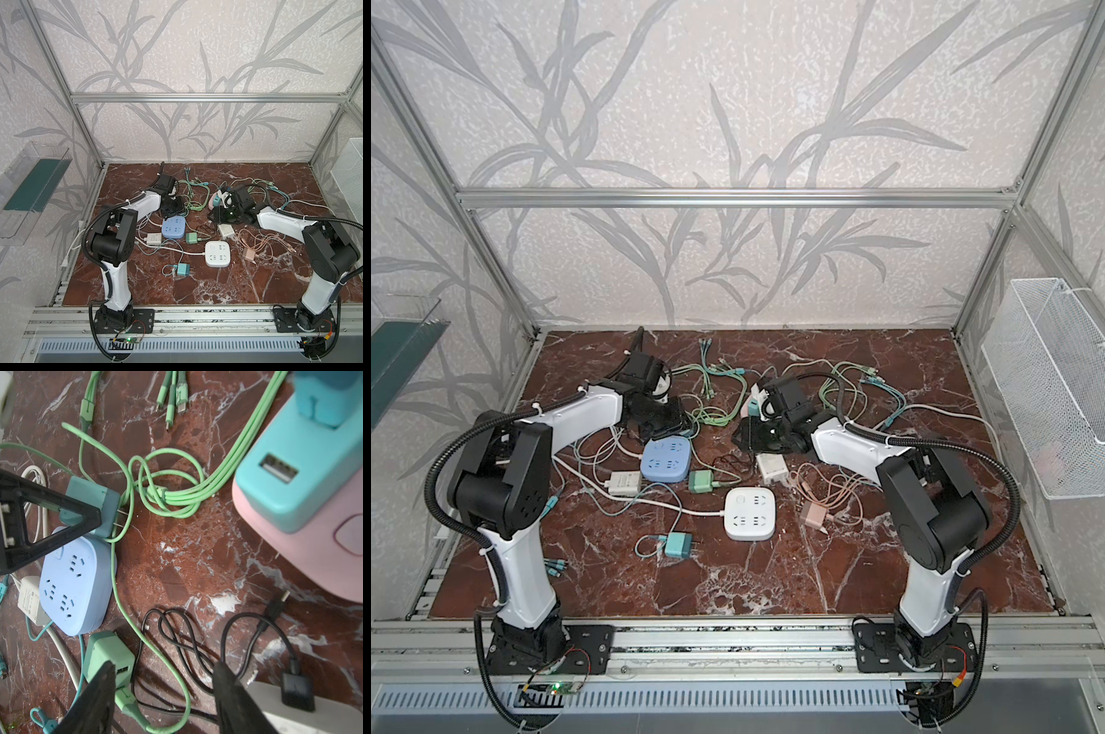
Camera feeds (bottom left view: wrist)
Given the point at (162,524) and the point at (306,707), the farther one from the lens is the point at (162,524).
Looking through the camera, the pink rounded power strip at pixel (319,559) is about 10.5 centimetres away.
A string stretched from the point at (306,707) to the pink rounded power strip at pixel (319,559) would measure 7.3 centimetres.
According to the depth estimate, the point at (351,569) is 9.9 centimetres from the camera.
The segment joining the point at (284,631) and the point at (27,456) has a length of 44.8 centimetres.
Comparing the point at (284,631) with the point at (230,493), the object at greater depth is the point at (230,493).
